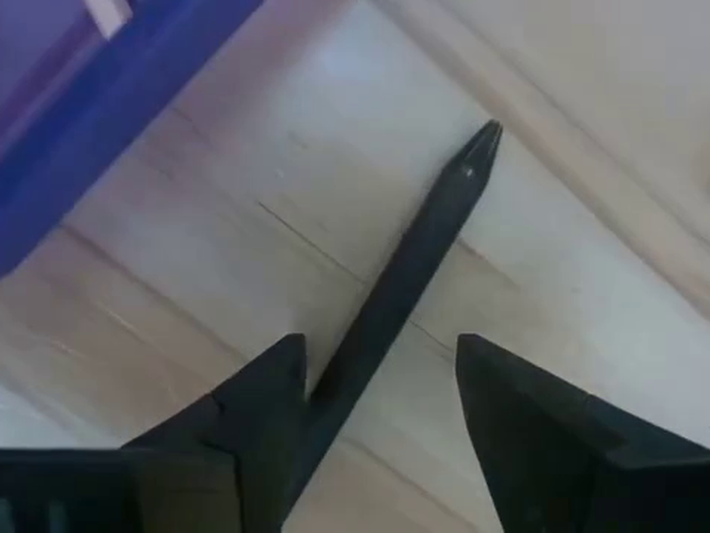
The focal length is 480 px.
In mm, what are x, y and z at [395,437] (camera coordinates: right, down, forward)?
(10, 41, 116)

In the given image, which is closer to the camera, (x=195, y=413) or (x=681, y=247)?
(x=195, y=413)

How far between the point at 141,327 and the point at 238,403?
0.160 feet

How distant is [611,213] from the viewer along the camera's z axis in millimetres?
112

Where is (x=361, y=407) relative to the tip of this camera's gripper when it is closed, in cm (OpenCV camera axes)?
(-0.5, 1.4, 0.5)

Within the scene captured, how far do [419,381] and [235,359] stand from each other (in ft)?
0.142

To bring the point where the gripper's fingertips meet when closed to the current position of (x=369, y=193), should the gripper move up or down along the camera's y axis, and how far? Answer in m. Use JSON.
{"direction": "up", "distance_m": 0.035}

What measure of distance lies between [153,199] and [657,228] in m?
0.114

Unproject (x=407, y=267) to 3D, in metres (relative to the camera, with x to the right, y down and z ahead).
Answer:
(0.011, 0.000, 0.103)

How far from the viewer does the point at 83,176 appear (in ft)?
0.308

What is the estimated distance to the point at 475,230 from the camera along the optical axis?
110 millimetres

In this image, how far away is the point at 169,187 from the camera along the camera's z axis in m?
0.102

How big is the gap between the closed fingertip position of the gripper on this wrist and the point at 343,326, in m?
0.010

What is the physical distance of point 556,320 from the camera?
0.115 meters

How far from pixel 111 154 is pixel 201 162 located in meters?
0.018

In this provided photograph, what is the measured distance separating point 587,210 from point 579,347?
0.106ft

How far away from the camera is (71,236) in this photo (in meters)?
0.102

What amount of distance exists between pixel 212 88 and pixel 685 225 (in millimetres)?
111

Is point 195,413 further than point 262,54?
No

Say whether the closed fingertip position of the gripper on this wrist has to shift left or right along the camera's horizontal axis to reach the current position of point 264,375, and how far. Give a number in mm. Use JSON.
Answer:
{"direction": "left", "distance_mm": 22}

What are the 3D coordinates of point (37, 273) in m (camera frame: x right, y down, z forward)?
(-0.070, 0.001, 0.103)

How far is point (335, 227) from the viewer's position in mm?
107

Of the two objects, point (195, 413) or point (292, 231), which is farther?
point (292, 231)

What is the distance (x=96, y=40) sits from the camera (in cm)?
9.4

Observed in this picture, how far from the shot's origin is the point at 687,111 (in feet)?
0.358
